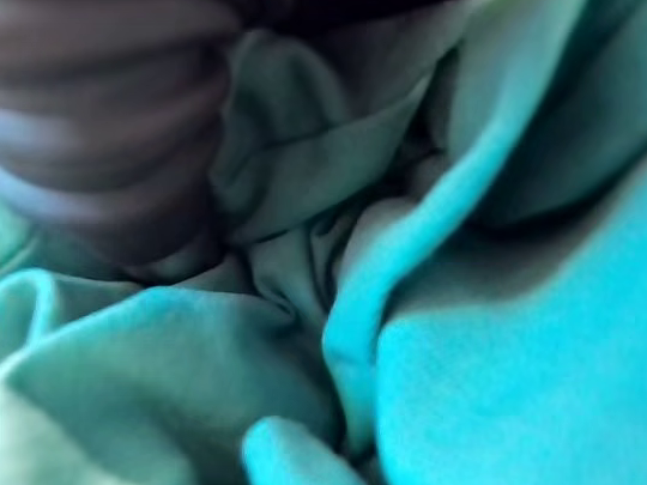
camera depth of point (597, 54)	0.053 metres
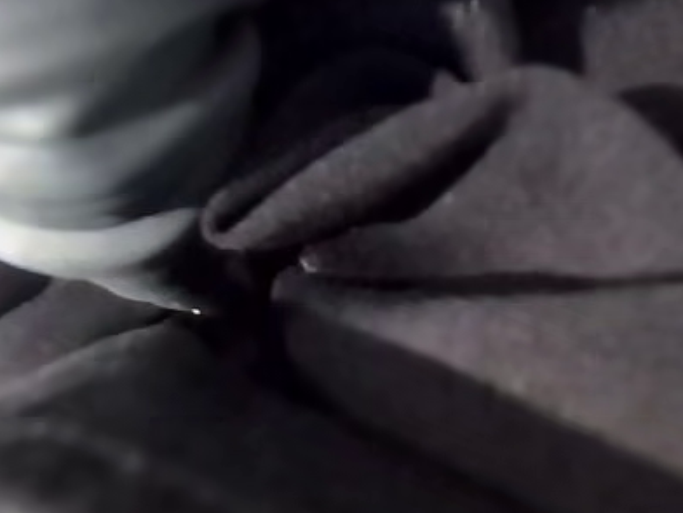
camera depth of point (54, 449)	0.052 metres
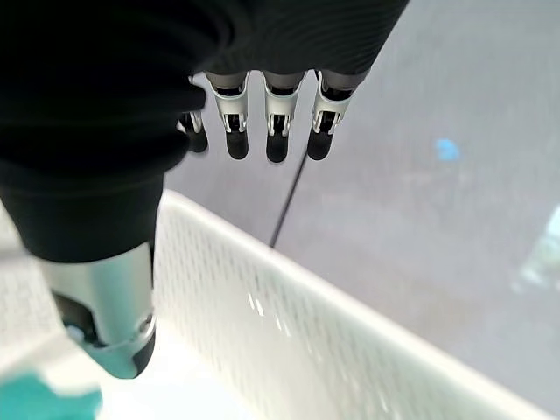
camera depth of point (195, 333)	0.279 metres
